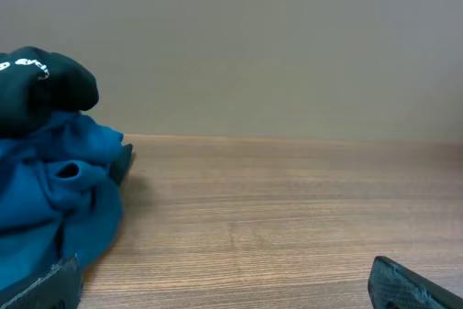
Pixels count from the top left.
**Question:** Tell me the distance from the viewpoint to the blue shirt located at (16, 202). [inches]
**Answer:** 9.6 inches.

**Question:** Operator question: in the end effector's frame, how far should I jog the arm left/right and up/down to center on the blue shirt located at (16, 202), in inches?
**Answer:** 6.9 inches to the left; 2.5 inches down.

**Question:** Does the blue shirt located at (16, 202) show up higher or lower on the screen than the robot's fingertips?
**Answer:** Higher.

